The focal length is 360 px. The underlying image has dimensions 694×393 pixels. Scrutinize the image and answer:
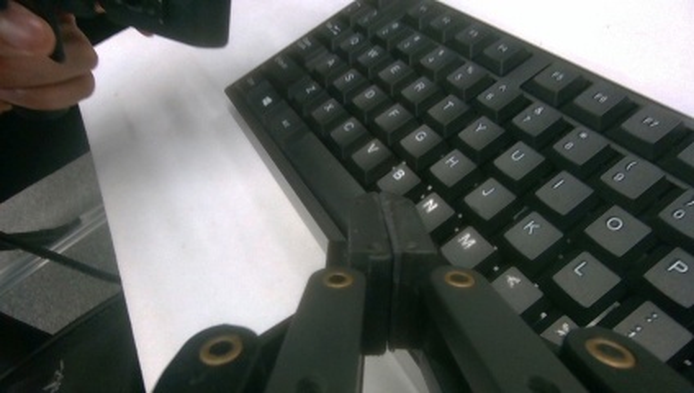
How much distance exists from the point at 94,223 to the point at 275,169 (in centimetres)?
120.9

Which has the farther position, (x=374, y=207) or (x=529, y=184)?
(x=529, y=184)

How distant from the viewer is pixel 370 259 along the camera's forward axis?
0.236 feet

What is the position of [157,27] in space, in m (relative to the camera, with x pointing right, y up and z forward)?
(-0.070, 0.063, 0.131)

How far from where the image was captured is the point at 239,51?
25.4cm

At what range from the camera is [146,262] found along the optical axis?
17.4cm

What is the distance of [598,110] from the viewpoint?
12.9 centimetres

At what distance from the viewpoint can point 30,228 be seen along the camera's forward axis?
3.888 feet

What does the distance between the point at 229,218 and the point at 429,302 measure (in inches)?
5.16

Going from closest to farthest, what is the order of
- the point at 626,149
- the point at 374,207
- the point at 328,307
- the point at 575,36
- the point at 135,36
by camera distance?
the point at 328,307 → the point at 374,207 → the point at 626,149 → the point at 575,36 → the point at 135,36

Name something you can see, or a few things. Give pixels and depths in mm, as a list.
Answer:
- keyboard (491, 148): 135 mm

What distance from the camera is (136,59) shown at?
28.9cm

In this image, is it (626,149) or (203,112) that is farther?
(203,112)

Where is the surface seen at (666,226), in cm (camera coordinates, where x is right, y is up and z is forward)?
(9.4, -0.9, 10.4)

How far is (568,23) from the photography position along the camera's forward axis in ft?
0.616

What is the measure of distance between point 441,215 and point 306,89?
10.0 cm

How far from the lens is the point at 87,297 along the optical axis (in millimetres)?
977

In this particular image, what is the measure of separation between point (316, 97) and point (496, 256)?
0.114m
